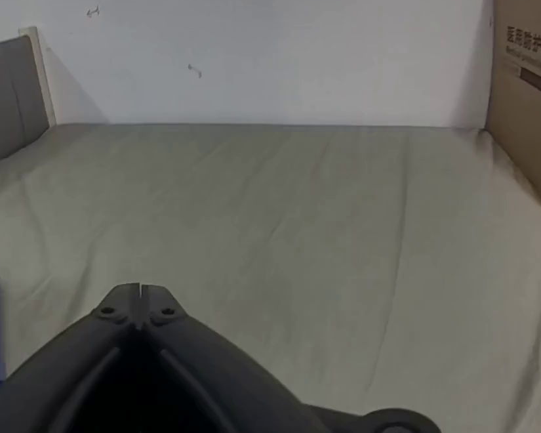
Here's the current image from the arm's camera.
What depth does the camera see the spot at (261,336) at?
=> 47.1 cm.
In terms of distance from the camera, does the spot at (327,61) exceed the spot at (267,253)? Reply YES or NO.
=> YES.
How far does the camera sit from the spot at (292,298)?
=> 52.8 cm.
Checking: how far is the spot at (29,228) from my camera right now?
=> 62.5 cm.
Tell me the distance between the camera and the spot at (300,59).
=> 102.9 cm.
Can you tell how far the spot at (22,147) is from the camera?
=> 103.7 cm.
